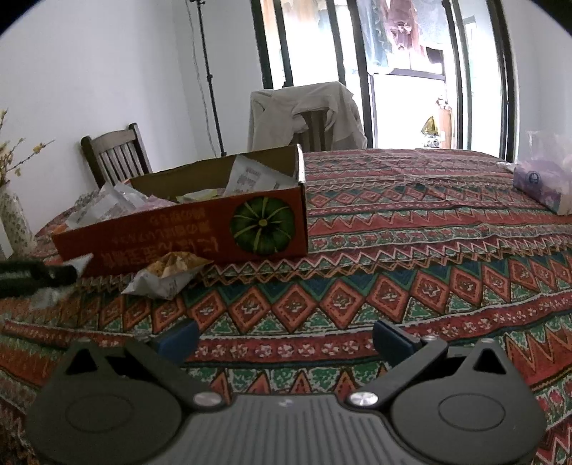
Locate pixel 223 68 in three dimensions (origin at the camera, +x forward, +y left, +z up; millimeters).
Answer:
(1517, 460, 1363)

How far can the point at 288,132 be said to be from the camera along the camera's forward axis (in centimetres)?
111.6

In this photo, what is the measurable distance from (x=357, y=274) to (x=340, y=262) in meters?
0.024

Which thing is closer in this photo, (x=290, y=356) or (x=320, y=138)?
(x=290, y=356)

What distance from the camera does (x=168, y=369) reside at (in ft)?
0.217

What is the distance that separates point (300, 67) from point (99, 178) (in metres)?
1.643

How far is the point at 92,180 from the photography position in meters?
0.801

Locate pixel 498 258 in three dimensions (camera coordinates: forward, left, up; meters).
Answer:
(0.204, -0.212, 0.000)

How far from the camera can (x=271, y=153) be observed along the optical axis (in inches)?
16.11

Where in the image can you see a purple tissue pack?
[543,186]

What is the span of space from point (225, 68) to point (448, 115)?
3184 mm

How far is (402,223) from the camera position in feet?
0.938

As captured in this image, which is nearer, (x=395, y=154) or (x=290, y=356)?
(x=290, y=356)

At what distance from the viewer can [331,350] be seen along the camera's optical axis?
160mm

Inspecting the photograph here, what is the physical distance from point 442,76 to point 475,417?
4.279 meters

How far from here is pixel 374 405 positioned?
0.176ft

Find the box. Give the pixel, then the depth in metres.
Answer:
(200, 229), 0.237 metres

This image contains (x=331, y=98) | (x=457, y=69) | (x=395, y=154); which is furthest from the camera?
(x=457, y=69)

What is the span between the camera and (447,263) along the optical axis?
0.700ft
